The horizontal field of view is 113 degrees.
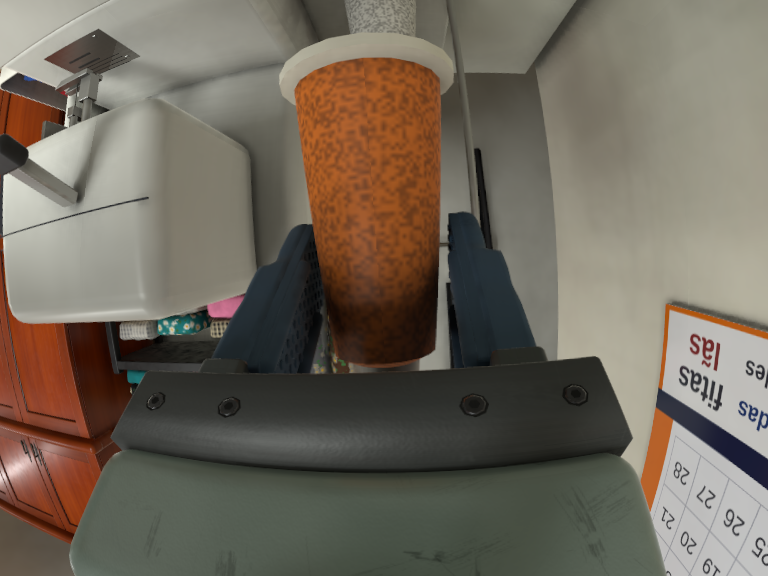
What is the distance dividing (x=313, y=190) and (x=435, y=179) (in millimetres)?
38

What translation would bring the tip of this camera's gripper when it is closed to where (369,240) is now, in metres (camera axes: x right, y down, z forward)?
(-0.004, 0.002, -0.043)

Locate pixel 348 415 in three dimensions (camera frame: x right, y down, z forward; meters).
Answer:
(-0.006, 0.021, 0.061)

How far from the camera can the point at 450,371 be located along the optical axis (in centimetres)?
6.7

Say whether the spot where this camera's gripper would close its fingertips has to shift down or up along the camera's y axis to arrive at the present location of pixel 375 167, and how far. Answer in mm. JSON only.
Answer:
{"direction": "up", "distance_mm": 18}

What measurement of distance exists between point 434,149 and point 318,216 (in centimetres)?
4.2

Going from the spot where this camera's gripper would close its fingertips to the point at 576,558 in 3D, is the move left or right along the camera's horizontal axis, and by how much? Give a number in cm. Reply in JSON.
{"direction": "right", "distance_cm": 2.4}

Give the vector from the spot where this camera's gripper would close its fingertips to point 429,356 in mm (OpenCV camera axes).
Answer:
(136, 221, 994)

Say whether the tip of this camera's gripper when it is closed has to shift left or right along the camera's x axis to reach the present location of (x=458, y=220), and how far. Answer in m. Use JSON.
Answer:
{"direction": "right", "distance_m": 0.026}

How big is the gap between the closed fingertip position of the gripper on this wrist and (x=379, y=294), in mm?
44

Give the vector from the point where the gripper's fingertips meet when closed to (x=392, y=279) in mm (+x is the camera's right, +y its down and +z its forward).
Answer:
(2, 13, -40)

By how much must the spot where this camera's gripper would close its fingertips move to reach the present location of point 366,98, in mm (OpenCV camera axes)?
(-5, -39, -51)

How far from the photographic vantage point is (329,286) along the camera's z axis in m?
0.120

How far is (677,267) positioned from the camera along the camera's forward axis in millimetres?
245

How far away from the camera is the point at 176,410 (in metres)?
0.064

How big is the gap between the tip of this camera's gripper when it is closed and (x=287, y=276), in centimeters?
4.8

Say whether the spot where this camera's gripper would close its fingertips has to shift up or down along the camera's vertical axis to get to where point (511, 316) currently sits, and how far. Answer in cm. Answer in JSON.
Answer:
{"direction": "down", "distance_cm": 2.3}

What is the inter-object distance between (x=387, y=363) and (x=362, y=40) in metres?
0.096

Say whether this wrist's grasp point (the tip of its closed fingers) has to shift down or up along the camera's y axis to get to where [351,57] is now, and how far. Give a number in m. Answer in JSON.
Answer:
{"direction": "up", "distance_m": 0.052}

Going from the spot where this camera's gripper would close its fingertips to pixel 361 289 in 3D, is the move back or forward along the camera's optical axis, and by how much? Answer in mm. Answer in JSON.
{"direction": "back", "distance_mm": 39}
